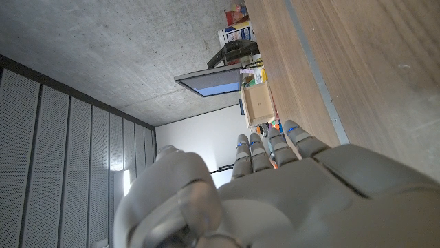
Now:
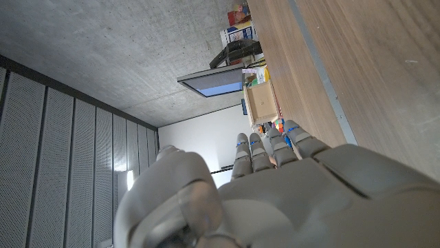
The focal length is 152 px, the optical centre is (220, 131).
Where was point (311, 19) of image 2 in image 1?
[306, 21]
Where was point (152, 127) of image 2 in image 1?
[149, 127]
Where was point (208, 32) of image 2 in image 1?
[206, 31]
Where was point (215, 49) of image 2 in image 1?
[213, 48]
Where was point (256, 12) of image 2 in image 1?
[253, 13]
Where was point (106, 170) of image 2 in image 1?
[102, 169]
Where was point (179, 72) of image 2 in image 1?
[176, 71]
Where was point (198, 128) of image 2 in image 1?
[196, 128]
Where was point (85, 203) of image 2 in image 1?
[80, 203]
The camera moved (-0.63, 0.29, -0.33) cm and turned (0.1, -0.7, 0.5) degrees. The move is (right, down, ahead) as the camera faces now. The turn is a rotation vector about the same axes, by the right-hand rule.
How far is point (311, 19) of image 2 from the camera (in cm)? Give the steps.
Same point in image 1: (306, 21)
Lens distortion: small, but non-square pixels can throw off triangulation
Depth by eye ≈ 23.2 cm
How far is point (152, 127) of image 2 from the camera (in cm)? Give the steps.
Same point in image 1: (149, 127)
Lens distortion: small
With the camera's turn undone = (149, 127) rotated by (-0.1, 0.7, -0.5) degrees = (151, 128)
Parallax in x = 151 − 152 = -1 px, too small to triangulate
Depth by eye ≈ 248.3 cm
